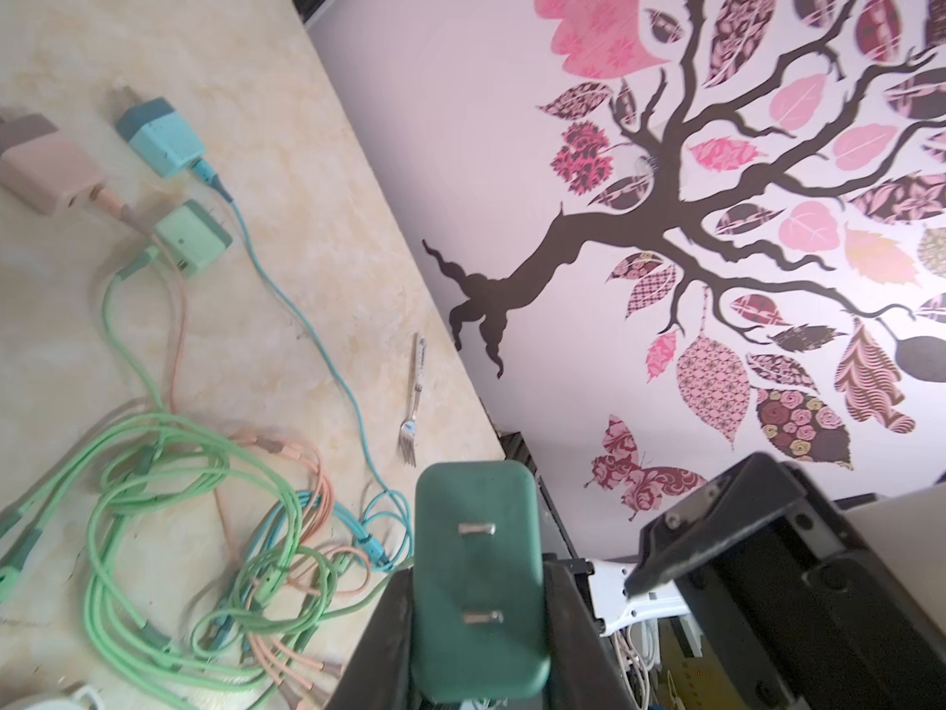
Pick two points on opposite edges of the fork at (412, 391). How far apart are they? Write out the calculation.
Actual span ≈ 16.9 cm
Opposite edges: (406, 462), (417, 334)
Span in the image = √((417 − 406)² + (462 − 334)²) = 128 px
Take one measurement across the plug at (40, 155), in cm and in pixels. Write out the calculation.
Actual span ≈ 4.5 cm
Opposite edges: (14, 191), (59, 130)
Span in the image = √((59 − 14)² + (191 − 130)²) = 76 px
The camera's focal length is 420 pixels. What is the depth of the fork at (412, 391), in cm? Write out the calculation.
Depth = focal length × actual span / span in the image = 420 × 16.9 / 128 = 55.5 cm
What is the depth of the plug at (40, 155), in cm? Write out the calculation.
Depth = focal length × actual span / span in the image = 420 × 4.5 / 76 = 24.9 cm
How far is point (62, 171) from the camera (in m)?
0.259
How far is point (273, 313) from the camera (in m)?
0.393
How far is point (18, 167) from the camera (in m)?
0.245
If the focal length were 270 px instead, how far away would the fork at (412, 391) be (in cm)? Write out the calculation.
Depth = focal length × actual span / span in the image = 270 × 16.9 / 128 = 35.6 cm
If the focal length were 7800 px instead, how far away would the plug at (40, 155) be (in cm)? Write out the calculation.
Depth = focal length × actual span / span in the image = 7800 × 4.5 / 76 = 461.8 cm
